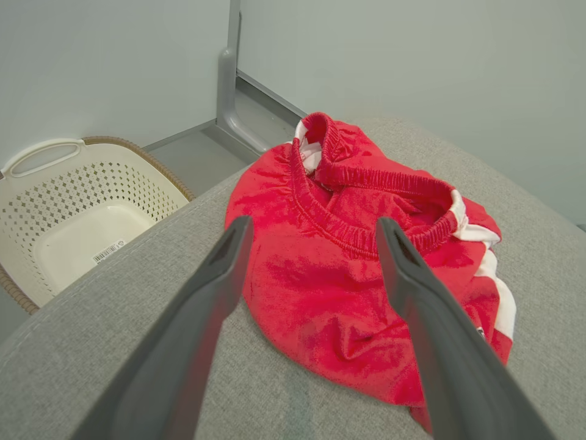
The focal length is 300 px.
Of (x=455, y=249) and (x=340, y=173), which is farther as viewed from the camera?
(x=340, y=173)

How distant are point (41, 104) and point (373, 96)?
62.7 cm

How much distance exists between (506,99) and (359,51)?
32.1cm

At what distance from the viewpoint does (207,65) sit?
0.585 metres

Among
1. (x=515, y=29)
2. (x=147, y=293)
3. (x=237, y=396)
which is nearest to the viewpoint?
(x=237, y=396)

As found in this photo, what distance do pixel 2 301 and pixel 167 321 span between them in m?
0.595

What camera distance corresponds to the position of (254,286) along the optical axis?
17.6 cm

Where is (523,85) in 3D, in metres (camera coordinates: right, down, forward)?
(0.421, -0.246, 0.509)

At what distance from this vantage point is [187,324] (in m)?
0.068

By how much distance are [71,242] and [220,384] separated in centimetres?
52.3

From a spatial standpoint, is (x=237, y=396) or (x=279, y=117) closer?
(x=237, y=396)

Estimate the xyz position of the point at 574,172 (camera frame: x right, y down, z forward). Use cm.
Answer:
(54.0, -9.0, 53.4)

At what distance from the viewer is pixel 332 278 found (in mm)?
175

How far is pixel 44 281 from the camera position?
483 millimetres

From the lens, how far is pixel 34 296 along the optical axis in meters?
0.374

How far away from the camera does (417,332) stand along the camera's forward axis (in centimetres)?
7.2

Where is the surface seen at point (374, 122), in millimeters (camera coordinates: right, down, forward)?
(105, -125, 376)

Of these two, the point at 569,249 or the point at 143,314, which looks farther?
the point at 569,249

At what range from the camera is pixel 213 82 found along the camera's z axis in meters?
0.627

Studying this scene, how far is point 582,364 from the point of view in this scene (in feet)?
0.674

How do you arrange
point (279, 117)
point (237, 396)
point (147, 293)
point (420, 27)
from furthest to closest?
1. point (279, 117)
2. point (420, 27)
3. point (147, 293)
4. point (237, 396)

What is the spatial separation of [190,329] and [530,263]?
0.306 metres

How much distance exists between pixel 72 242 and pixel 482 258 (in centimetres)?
62.8
